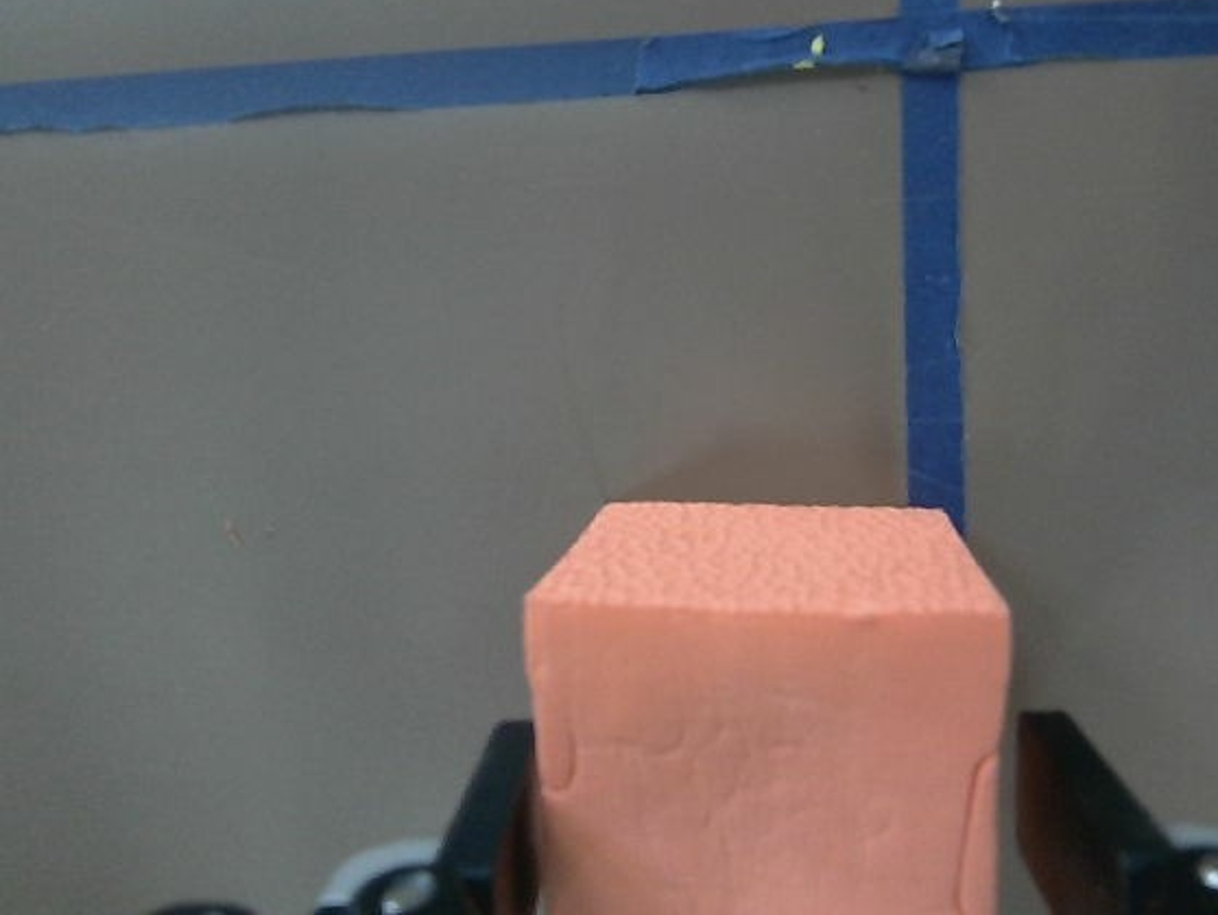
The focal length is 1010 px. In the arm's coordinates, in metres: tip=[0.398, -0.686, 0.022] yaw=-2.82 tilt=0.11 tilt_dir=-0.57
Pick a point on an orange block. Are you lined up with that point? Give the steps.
Orange block: at (769, 684)
Where the gripper would land: (778, 759)
Offset right in the picture ≈ -0.001 m
Offset up in the picture ≈ 0.023 m
Picture right, in the arm's axes = (cos(yaw), sin(yaw)) = (cos(-2.82), sin(-2.82)) = (-0.949, -0.316)
Picture up, in the arm's axes = (-sin(yaw), cos(yaw)) = (0.316, -0.949)
Move = offset right × picture right + offset up × picture up = -0.001 × (-0.949, -0.316) + 0.023 × (0.316, -0.949) = (0.008, -0.022) m
New position = tip + move = (0.398, -0.686) + (0.008, -0.022) = (0.406, -0.708) m
Distance to move = √(0.008² + (-0.022)²) = 0.023 m
Lined up (within 0.02 m)? 0.023 ≥ 0.02, so no
